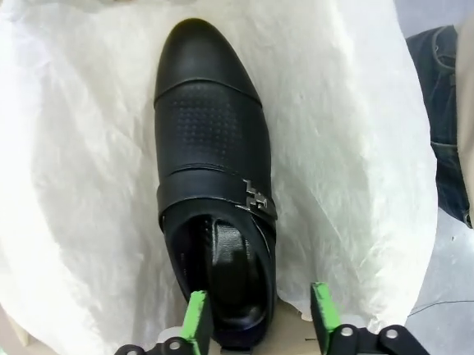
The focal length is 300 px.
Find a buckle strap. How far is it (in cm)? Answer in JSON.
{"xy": [185, 184], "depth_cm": 18.4}
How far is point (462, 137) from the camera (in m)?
0.312
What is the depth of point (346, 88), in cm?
15.1
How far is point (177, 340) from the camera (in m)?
0.096
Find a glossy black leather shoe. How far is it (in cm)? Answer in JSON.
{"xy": [218, 216], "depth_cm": 18.1}
